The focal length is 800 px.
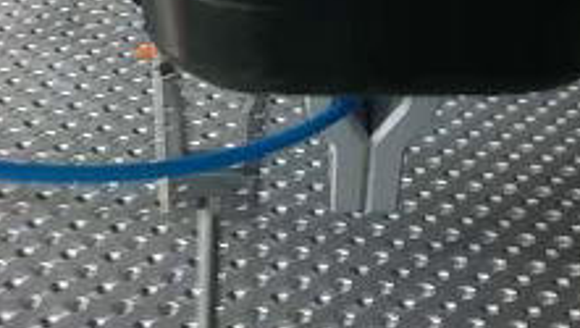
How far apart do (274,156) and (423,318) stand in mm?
134

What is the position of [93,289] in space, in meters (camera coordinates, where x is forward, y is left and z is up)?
(0.366, 0.089, -0.057)

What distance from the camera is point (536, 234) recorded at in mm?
424

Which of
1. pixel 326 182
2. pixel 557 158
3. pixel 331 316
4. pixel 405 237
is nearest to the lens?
pixel 331 316

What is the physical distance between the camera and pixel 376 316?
0.370 meters

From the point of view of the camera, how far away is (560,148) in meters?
0.490

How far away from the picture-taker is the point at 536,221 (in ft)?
1.422

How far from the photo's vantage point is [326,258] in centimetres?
39.6

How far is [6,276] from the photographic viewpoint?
368 millimetres

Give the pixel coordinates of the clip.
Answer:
(206, 182)

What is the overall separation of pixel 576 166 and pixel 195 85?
0.239 metres

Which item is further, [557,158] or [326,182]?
[557,158]

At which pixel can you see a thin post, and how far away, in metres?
(203, 310), 0.298 metres

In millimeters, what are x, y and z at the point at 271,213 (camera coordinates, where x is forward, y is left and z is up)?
(417, 10, -26)

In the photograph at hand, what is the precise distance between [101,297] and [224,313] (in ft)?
0.184

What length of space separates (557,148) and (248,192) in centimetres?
29.4

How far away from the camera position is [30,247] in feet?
1.261

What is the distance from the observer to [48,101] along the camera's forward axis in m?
0.477

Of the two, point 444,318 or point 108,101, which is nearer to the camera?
point 444,318
